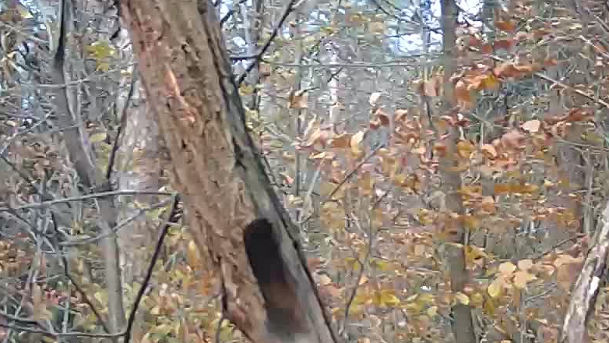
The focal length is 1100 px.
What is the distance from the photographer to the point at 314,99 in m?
5.77

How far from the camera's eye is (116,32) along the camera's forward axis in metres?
3.79

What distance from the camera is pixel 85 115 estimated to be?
481 cm

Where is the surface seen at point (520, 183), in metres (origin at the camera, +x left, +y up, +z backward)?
(-1.06, -0.06, -5.35)

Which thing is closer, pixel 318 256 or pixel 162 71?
pixel 162 71

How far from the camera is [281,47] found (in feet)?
16.7

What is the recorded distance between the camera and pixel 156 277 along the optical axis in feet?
15.9

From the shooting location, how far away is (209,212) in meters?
2.51

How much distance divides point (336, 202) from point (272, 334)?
2.46 m

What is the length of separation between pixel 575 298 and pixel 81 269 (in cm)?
248

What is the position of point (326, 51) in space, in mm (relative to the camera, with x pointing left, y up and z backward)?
(-111, 576, -5392)

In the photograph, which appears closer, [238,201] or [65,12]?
[238,201]

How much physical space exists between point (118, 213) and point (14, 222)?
572 mm

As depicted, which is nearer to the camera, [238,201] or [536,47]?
[238,201]

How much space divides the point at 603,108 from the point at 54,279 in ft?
9.96

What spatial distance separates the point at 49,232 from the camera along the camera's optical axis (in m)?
4.27

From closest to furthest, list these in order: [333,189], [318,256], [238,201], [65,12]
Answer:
[238,201], [65,12], [333,189], [318,256]

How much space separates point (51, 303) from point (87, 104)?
2.78 ft

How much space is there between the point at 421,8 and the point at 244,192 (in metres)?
3.45

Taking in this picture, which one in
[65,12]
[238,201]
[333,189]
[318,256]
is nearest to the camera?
[238,201]

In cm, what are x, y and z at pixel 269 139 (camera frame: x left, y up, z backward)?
(17, 15, -553)

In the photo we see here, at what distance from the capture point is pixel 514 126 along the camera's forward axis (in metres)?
5.17

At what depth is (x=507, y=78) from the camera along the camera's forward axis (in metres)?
4.71
